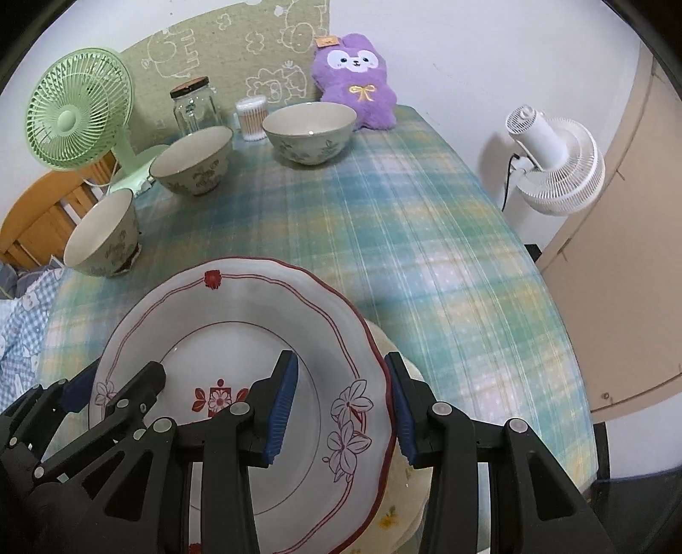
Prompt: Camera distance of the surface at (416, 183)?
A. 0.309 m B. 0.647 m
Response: A. 0.309 m

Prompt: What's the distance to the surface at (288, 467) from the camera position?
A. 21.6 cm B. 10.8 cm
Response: B. 10.8 cm

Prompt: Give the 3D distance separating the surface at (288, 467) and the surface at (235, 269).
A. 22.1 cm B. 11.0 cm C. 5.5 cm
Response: B. 11.0 cm

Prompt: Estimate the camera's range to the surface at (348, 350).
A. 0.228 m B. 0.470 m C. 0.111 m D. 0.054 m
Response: C. 0.111 m

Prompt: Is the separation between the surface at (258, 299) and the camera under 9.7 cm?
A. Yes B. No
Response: B. No

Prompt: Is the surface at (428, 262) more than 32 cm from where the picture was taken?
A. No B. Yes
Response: A. No

